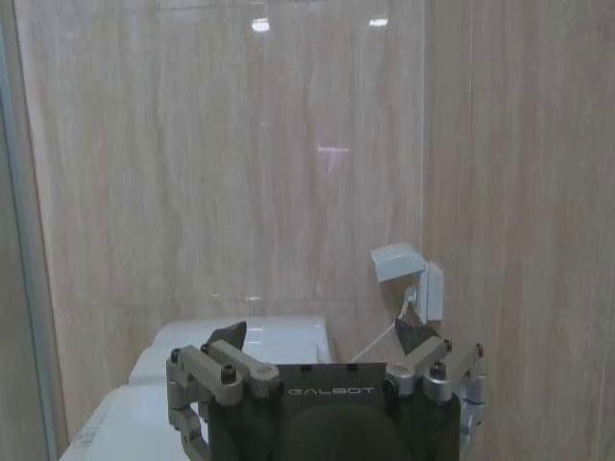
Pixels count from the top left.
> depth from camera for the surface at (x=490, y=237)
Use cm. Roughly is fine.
51
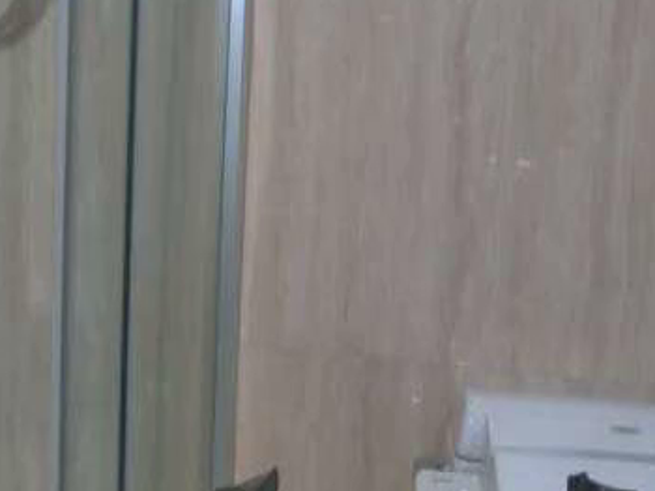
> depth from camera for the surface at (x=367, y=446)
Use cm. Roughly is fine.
103
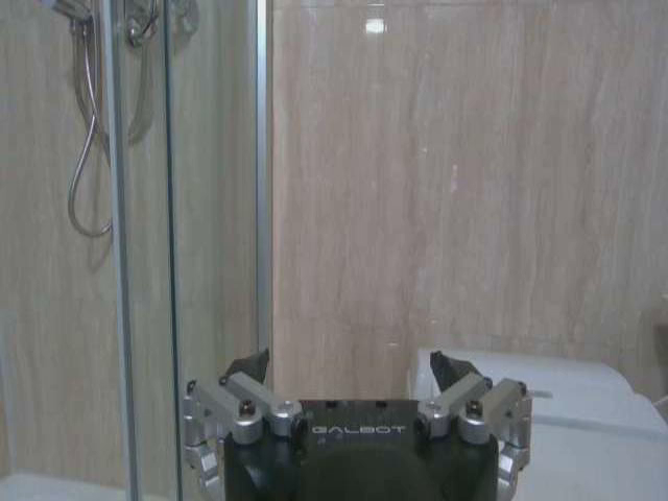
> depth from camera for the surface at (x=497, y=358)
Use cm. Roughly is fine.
77
